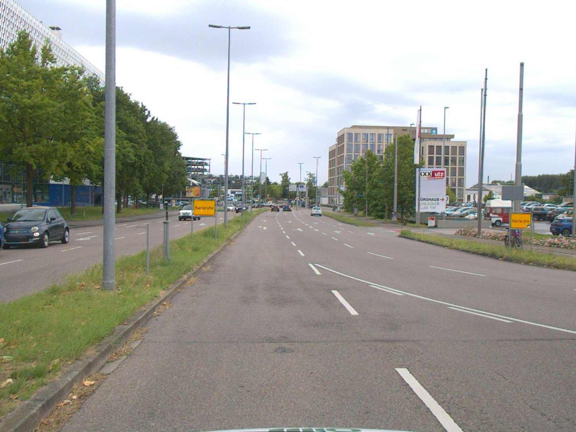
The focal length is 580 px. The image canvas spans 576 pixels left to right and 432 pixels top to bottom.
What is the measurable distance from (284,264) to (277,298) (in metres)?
7.03

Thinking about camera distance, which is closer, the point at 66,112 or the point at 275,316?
the point at 275,316

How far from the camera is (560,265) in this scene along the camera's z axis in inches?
788

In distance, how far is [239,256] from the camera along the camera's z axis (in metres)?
19.7

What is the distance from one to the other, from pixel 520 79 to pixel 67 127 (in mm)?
36042

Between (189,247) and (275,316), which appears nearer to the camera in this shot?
(275,316)

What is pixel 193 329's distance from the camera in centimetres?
770

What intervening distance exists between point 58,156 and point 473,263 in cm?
3544

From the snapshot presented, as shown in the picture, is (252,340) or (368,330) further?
(368,330)

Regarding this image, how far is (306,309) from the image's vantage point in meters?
9.60

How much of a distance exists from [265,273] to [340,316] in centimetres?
625

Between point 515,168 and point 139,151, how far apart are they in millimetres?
46090

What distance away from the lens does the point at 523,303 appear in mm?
10854

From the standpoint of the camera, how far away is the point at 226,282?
12678 millimetres

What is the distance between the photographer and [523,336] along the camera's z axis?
25.2 ft

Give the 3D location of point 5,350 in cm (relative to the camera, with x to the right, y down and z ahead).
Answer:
(-279, 126, 572)

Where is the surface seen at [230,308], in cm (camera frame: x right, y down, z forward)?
(-92, 142, 939)

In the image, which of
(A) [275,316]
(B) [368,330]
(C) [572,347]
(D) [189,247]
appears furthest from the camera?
(D) [189,247]

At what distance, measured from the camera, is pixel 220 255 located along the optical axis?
65.3ft

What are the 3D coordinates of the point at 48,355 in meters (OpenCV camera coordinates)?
(-2.28, 1.26, 5.52)

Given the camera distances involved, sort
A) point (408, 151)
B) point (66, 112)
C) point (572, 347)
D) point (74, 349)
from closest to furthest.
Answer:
point (74, 349), point (572, 347), point (66, 112), point (408, 151)

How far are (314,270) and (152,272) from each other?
221 inches

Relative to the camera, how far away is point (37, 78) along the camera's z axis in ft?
150
